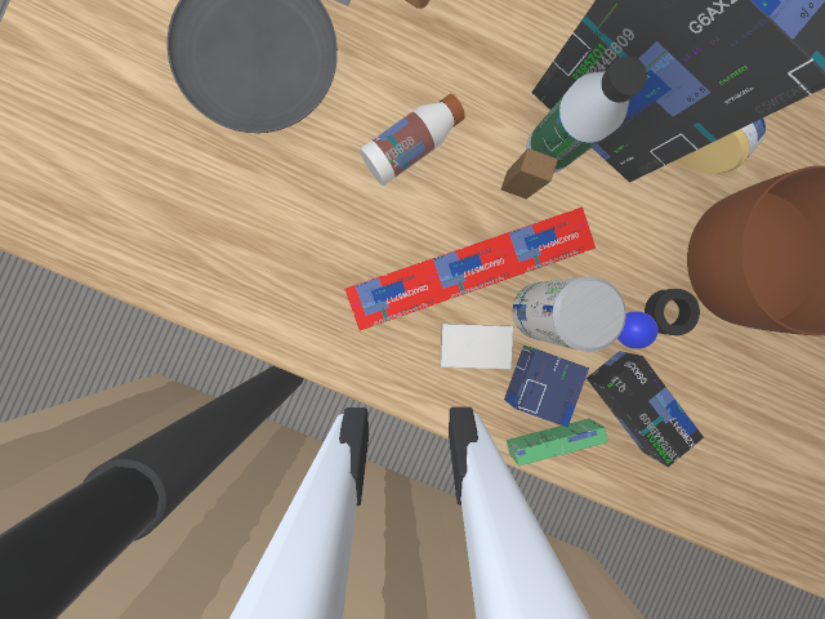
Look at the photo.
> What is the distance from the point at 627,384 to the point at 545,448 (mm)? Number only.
110
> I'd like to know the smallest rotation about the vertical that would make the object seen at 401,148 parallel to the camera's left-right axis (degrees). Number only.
36
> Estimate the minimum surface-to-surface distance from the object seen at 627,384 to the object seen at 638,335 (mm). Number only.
6
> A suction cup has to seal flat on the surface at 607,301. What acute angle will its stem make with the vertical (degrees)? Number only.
0
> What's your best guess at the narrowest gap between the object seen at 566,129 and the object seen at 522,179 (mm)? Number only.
14
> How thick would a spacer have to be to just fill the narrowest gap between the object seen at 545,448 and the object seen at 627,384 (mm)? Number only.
26
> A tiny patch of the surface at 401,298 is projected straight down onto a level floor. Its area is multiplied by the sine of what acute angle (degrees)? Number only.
90
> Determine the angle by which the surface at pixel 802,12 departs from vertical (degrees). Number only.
90
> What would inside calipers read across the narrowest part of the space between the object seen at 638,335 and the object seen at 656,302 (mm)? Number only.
6
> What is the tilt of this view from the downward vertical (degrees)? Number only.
4
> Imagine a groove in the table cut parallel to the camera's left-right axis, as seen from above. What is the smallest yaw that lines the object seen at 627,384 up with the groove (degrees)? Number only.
52
